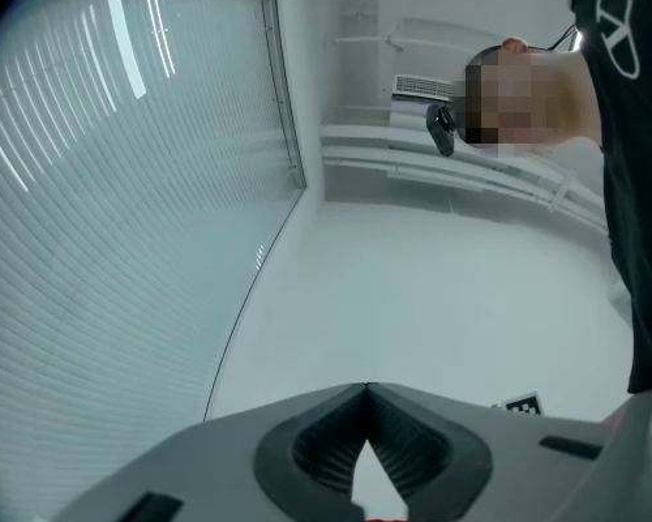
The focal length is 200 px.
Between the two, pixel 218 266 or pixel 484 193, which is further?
pixel 484 193

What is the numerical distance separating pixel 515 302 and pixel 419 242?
2.538 feet

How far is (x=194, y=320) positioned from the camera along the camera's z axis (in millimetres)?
578

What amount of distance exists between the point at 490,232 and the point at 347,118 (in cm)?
160.1

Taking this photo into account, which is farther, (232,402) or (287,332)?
(287,332)

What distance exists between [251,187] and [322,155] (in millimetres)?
904

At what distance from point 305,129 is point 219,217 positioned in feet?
2.82

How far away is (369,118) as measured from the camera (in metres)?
1.55

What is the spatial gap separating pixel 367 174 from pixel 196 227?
5.853ft

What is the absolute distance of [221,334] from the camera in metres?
0.69

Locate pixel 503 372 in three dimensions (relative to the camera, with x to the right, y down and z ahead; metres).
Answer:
(0.898, 0.566, 0.656)

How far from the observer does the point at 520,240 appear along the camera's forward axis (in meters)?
1.17

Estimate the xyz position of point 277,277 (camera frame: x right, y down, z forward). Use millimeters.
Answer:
(-264, 85, 1061)

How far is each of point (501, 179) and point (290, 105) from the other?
1561mm

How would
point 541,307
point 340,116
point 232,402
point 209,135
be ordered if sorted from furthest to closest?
point 340,116 > point 541,307 > point 232,402 > point 209,135

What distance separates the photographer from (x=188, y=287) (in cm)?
55.9

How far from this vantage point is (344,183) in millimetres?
1861

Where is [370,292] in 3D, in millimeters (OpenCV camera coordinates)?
(253, 181, 1081)

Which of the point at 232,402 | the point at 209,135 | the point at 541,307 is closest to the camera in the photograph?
the point at 209,135

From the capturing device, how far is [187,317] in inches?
21.67

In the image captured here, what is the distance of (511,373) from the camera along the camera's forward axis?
63.8 cm

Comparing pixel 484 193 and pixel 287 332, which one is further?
pixel 484 193

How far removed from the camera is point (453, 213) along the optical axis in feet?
4.75
